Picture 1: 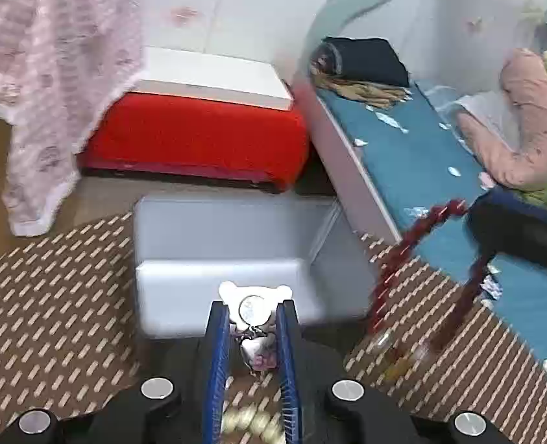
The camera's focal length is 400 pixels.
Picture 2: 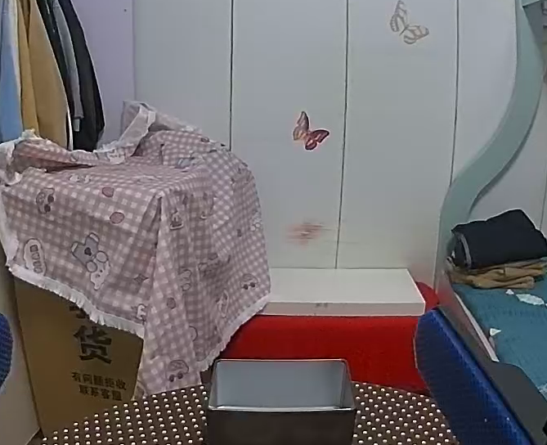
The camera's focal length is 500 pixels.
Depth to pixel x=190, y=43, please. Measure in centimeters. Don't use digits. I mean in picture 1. One hundred thirty-nine centimetres
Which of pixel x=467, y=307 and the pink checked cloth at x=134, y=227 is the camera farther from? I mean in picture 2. Pixel x=467, y=307
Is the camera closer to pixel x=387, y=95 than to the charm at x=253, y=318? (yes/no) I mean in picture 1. No
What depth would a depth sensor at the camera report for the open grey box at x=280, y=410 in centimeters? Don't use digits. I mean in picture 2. Forty-six centimetres
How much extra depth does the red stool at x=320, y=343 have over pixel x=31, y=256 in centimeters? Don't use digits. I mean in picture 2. Forty-five centimetres
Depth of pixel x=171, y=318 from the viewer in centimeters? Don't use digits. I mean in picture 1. Twenty-five centimetres
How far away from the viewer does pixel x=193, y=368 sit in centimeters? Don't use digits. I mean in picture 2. One hundred eleven centimetres
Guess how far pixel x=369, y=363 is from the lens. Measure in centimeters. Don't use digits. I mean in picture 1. Twenty-seven centimetres
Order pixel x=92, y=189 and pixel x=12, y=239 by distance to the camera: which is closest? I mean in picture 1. Pixel x=12, y=239
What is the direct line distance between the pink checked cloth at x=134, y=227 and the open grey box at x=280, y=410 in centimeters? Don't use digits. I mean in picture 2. Sixty-nine centimetres
